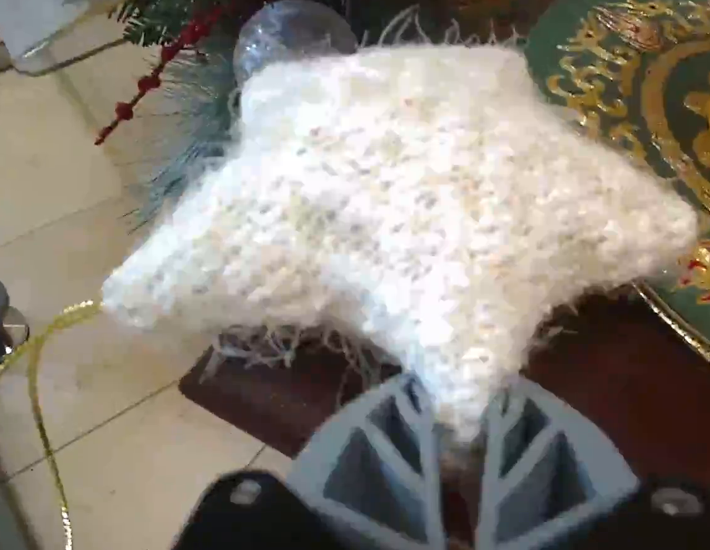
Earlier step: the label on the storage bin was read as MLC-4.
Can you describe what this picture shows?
A gray gripper holds one point of a fuzzy white star in front of a dark reddish-brown surface, with evergreen-like sprigs, a clear round ball, a green and gold item and a pale tiled floor around it.
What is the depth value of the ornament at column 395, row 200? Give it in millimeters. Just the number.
123
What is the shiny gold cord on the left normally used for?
Hanging or tying decorations
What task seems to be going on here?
A gripper seems to be picking up or moving a fuzzy white star decoration.
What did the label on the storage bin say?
The label on the storage bin said MLC-4.
